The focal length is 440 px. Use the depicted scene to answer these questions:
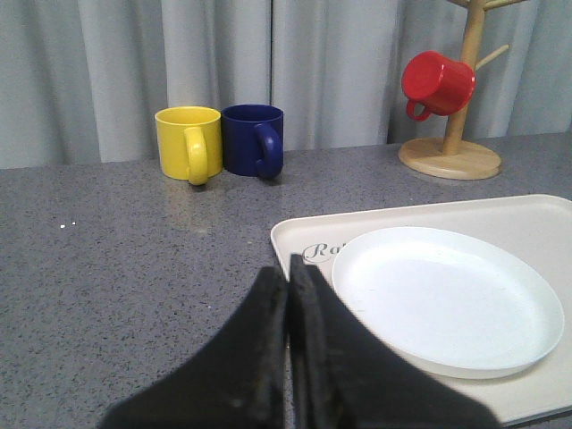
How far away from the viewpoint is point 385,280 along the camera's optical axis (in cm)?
41.0

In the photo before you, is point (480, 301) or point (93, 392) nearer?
point (93, 392)

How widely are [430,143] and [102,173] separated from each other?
0.51 m

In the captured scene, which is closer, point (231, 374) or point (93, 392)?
point (231, 374)

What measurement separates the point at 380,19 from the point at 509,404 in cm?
53.5

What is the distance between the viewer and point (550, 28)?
29.39 inches

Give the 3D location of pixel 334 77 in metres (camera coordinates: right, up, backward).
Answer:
(0.075, 0.184, -0.687)

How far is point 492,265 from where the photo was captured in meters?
0.41

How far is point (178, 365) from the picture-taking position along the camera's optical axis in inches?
12.41

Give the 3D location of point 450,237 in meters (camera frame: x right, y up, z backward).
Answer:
(0.165, -0.043, -0.444)

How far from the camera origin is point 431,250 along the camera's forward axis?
445 millimetres

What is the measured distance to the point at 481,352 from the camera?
0.33 m

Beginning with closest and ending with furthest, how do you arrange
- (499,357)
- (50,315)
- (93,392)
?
1. (93,392)
2. (499,357)
3. (50,315)

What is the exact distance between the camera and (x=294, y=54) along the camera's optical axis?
2.140 ft

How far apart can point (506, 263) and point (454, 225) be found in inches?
3.90

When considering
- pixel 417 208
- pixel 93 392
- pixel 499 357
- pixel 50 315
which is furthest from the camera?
pixel 417 208

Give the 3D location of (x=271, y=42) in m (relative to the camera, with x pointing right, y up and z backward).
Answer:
(-0.023, 0.223, -0.644)

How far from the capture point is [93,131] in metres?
0.66

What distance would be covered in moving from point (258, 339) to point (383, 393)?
26mm

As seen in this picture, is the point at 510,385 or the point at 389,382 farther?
the point at 510,385

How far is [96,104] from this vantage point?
24.45 inches

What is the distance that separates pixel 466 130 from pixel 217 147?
46.2 cm

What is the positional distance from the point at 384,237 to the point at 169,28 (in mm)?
406
